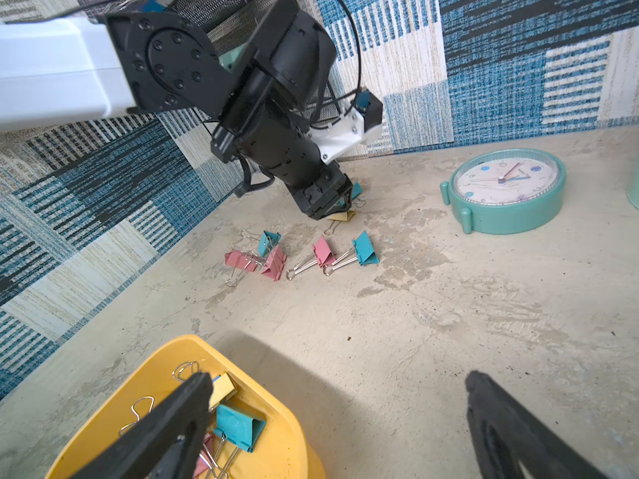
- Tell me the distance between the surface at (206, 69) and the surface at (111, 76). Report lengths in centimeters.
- Roughly 6.5 centimeters
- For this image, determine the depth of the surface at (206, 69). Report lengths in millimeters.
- Roughly 224 millimeters
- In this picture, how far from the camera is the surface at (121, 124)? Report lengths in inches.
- Roughly 26.7 inches
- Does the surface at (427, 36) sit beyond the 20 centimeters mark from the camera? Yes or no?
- Yes
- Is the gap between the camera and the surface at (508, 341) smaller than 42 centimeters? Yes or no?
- Yes
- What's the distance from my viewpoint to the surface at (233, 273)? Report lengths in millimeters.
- Roughly 502 millimeters
